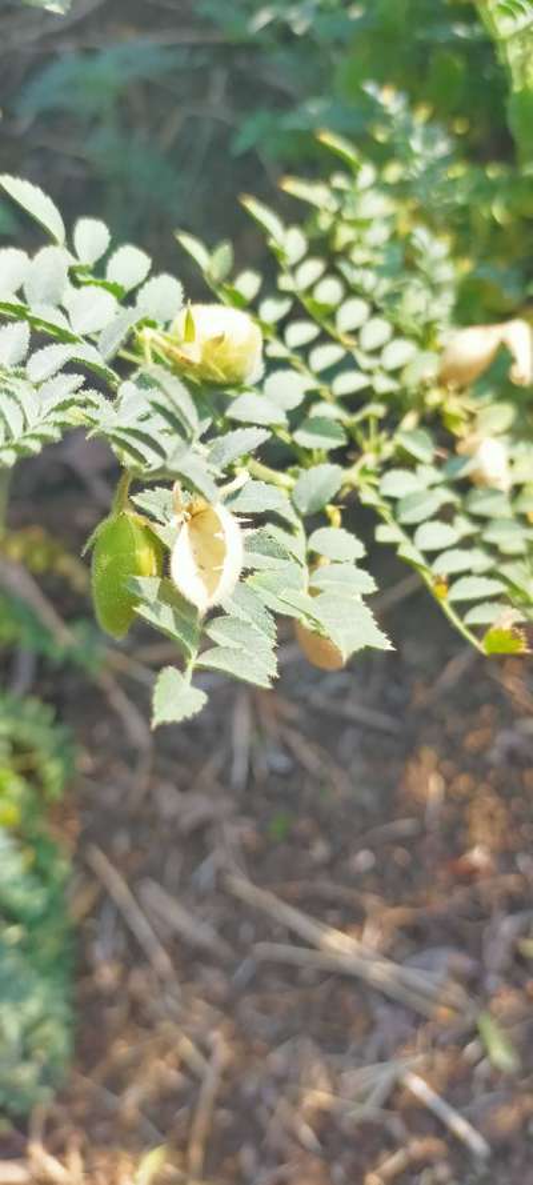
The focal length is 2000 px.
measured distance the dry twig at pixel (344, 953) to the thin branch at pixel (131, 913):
7.4 centimetres
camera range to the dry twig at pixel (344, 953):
61.6 centimetres
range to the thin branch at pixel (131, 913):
64.4 centimetres
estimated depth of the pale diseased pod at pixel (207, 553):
40.7 centimetres
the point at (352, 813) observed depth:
63.5 centimetres
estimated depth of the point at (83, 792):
66.8 centimetres
